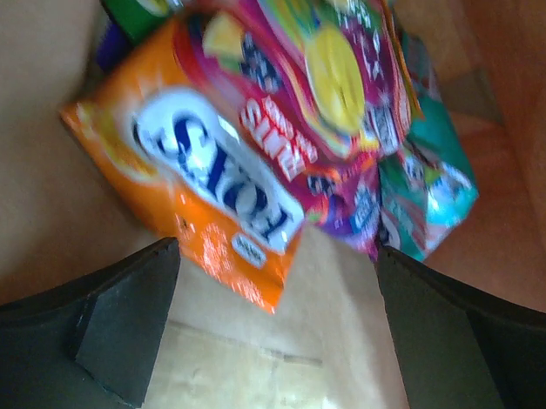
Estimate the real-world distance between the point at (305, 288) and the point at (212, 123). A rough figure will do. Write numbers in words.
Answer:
One hundred forty-eight millimetres.
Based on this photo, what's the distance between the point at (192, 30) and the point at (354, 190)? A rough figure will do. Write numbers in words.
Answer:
One hundred fifty-two millimetres.
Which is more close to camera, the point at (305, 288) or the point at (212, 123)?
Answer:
The point at (212, 123).
